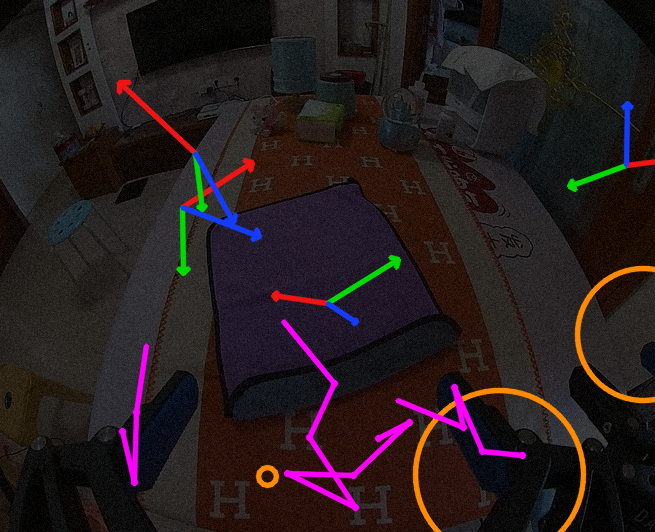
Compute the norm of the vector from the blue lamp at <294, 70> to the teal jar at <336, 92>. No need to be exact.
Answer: 164 mm
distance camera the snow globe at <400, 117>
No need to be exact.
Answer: 586 mm
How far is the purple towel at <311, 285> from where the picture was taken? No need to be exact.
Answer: 387 mm
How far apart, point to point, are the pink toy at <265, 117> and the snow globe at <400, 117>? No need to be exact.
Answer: 333 mm
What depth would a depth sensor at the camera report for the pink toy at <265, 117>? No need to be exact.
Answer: 656 mm
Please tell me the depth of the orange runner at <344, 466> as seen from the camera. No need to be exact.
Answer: 245 mm
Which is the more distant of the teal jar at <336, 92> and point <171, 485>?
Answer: the teal jar at <336, 92>
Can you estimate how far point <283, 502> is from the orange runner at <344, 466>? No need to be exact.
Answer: 77 mm
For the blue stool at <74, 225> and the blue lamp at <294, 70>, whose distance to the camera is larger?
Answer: the blue stool
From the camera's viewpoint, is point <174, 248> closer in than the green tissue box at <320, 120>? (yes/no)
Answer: yes
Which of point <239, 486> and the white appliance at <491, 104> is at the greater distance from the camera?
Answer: the white appliance at <491, 104>
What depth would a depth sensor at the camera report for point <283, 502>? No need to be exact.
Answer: 217 mm
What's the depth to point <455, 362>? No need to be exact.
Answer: 321 mm
